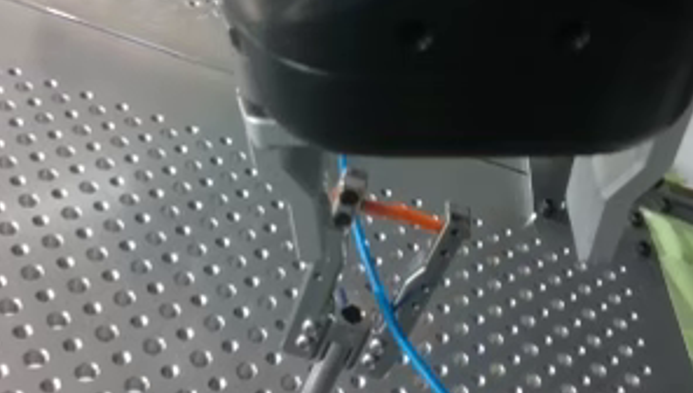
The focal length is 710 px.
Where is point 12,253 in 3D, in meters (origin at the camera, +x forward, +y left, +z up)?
(0.326, 0.146, -0.025)

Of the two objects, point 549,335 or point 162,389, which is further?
point 549,335

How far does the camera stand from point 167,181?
385mm

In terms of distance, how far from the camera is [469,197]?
452mm

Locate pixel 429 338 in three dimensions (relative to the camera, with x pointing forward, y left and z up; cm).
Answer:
(35.6, -4.2, -7.2)

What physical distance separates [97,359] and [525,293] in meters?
0.23

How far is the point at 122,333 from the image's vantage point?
12.24 inches

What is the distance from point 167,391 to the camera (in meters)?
0.30

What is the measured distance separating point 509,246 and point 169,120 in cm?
21.5

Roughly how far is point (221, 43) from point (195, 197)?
0.16 meters

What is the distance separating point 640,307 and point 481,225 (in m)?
0.11

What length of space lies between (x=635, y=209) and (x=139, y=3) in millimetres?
378

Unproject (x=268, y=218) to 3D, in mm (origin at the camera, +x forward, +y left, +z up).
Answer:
(385, 42, -12)

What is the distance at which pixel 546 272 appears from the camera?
1.375 ft

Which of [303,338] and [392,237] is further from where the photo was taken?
[392,237]

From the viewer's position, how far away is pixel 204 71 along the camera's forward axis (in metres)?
0.47

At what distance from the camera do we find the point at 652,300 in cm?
43.0

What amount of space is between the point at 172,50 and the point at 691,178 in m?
0.41

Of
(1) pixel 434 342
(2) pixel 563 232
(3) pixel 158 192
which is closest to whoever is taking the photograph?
(1) pixel 434 342

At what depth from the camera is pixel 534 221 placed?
0.45 meters

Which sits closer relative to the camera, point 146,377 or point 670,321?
point 146,377

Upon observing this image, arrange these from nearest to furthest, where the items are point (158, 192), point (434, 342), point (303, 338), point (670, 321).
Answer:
point (303, 338) → point (434, 342) → point (158, 192) → point (670, 321)

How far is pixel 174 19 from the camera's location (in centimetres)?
50.3
